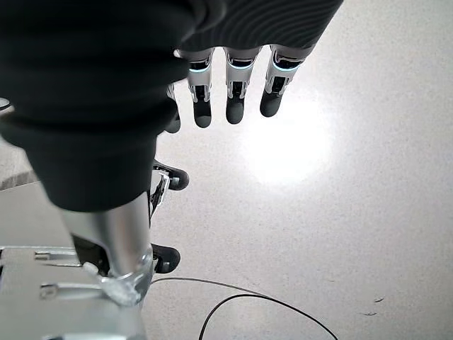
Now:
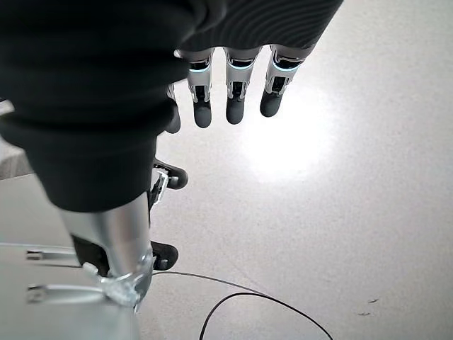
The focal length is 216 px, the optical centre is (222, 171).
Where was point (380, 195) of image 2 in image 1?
[380, 193]
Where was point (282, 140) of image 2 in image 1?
[281, 140]
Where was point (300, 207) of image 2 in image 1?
[301, 206]
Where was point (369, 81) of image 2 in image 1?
[365, 80]
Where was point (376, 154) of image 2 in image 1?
[375, 152]
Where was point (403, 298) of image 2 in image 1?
[409, 297]
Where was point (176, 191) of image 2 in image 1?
[177, 193]
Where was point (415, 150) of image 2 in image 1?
[413, 147]
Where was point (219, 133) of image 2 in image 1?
[219, 134]
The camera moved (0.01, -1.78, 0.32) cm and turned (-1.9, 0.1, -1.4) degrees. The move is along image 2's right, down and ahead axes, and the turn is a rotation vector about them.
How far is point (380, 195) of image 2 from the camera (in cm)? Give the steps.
In image 1: (380, 193)
Lens distortion: small
Corrected for the turn = (380, 193) rotated by (1.9, -0.1, 1.4) degrees = (378, 190)
Parallax in y = 190 - 195 = -5 px, too small to triangulate
Depth ~ 63.1 cm
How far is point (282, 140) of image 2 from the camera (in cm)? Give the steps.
In image 1: (281, 140)
Lens distortion: small
Corrected for the turn = (281, 140) rotated by (1.9, -0.1, 1.4) degrees = (282, 134)
Parallax in y = 134 - 140 = -6 px, too small to triangulate
Depth ~ 59.8 cm
